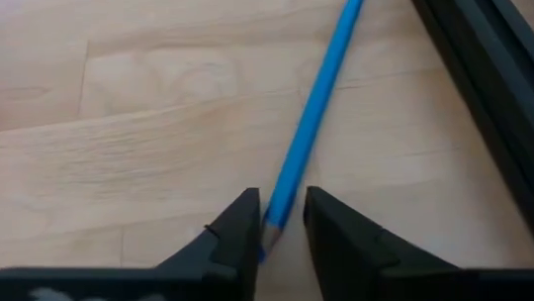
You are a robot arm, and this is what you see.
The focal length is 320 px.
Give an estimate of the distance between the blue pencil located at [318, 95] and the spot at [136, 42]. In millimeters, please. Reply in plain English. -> Around 82mm, point to point.
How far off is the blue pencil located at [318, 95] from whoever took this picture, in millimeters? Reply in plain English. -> It's roughly 115mm from the lens.
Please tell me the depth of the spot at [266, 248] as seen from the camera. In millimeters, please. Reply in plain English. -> 95mm from the camera.
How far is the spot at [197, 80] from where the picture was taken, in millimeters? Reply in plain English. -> Roughly 123mm.
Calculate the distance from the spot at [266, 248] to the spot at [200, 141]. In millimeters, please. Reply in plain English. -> Around 43mm, point to point.
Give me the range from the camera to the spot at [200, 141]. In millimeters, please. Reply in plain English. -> About 111mm.
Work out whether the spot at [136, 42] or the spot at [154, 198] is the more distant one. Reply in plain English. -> It's the spot at [136, 42].
